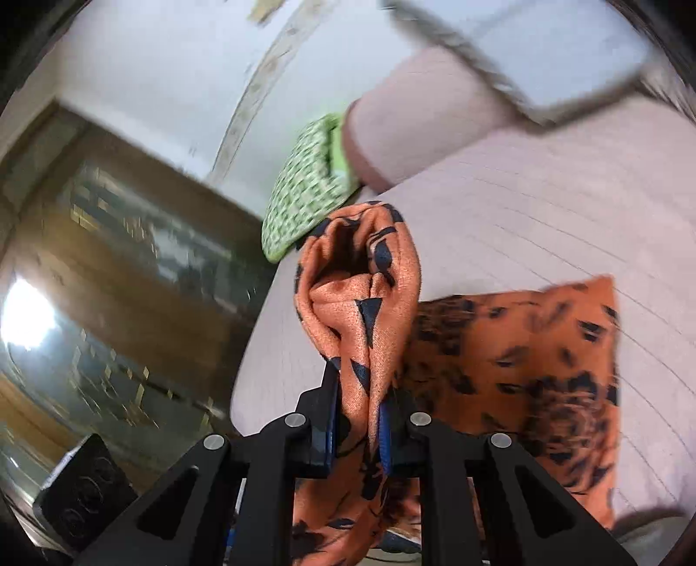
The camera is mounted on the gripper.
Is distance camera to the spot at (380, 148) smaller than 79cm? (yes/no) yes
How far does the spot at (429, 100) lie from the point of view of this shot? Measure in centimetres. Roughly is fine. Approximately 47cm.
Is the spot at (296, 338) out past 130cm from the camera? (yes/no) no
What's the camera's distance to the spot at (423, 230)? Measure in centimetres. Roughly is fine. 46cm or so.
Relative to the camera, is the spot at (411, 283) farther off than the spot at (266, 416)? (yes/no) no
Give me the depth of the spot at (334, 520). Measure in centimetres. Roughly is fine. I'd say 9cm.
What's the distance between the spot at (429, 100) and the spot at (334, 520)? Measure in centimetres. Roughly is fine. 68cm or so.
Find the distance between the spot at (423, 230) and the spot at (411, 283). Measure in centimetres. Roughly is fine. I'd say 38cm.
